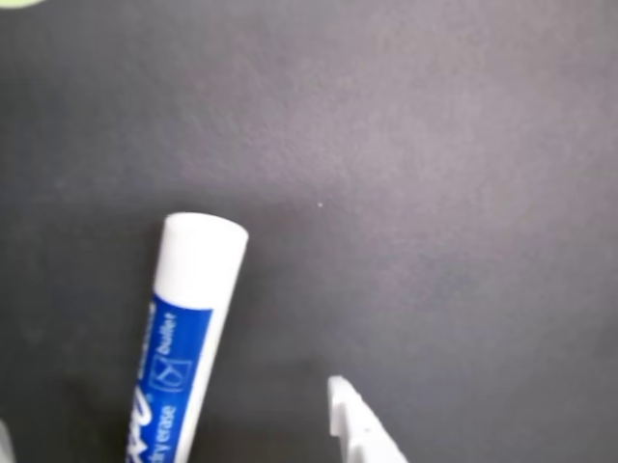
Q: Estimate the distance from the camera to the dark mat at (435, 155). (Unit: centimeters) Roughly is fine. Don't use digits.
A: eight centimetres
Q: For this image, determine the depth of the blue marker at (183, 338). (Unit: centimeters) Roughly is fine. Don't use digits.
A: eight centimetres
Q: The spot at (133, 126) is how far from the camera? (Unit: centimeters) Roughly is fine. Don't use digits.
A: eight centimetres
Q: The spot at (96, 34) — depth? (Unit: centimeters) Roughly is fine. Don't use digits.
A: eight centimetres
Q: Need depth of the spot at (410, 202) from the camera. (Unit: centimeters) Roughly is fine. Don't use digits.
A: nine centimetres
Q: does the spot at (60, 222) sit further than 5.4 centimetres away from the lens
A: yes
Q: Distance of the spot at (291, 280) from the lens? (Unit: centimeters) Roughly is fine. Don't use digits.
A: nine centimetres
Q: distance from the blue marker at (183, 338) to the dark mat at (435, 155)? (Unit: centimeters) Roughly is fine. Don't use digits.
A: eight centimetres
